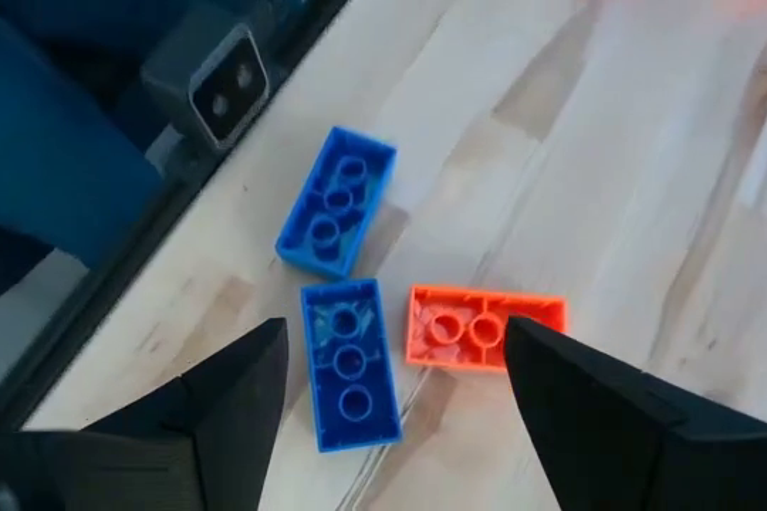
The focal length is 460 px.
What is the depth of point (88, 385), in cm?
19.9
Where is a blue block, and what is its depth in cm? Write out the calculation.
Pixel: (357, 418)
Edge pixels: (337, 282), (360, 445)
Size in the image = √((360 − 337)² + (445 − 282)²) = 165 px
True size ≈ 6.5 cm
Distance = focal length × true size / size in the image = 460 × 6.5 / 165 = 18.1 cm
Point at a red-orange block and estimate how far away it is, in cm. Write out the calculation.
Pixel: (458, 317)
Edge pixels: (483, 369), (489, 291)
Size in the image = √((489 − 483)² + (369 − 291)²) = 78 px
True size ≈ 3.2 cm
Distance = focal length × true size / size in the image = 460 × 3.2 / 78 = 18.9 cm
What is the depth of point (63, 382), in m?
0.20
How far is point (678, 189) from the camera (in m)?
0.23
